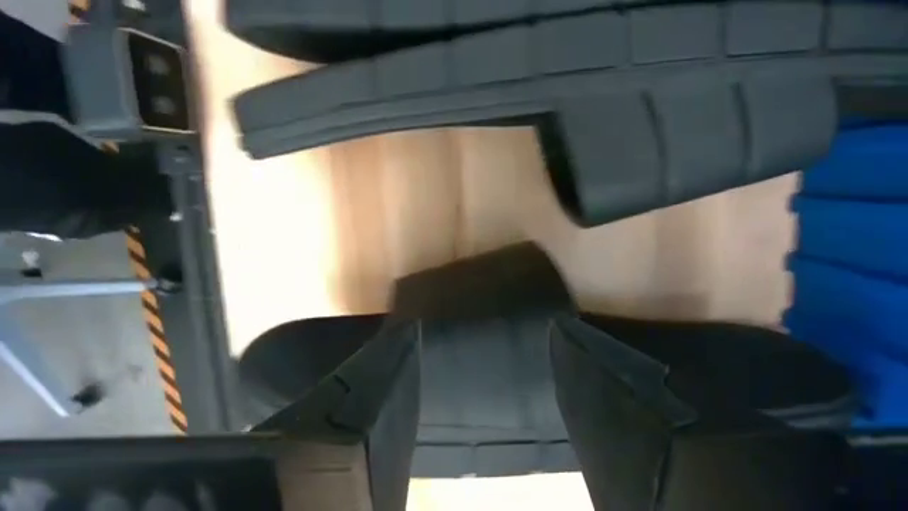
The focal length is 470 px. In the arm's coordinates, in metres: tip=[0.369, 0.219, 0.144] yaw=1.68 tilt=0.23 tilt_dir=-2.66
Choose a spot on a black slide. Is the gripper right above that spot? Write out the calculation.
Black slide: at (483, 354)
Where the gripper would land: (494, 264)
Gap right in the image ≈ -0.004 m
Gap up in the image ≈ -0.026 m
Image right, in the arm's axes = (cos(yaw), sin(yaw)) = (cos(1.68), sin(1.68)) = (-0.109, 0.994)
Image up, in the arm's axes = (-sin(yaw), cos(yaw)) = (-0.994, -0.109)
Move = gap right × image right + gap up × image up = -0.004 × (-0.109, 0.994) + (-0.026) × (-0.994, -0.109) = (0.026, -0.001) m
Target = tip + move = (0.369, 0.219) + (0.026, -0.001) = (0.395, 0.218) m
Length of the move = √(0.026² + (-0.001)²) = 0.026 m
Lined up (within 0.02 m)? 0.026 ≥ 0.02, so no
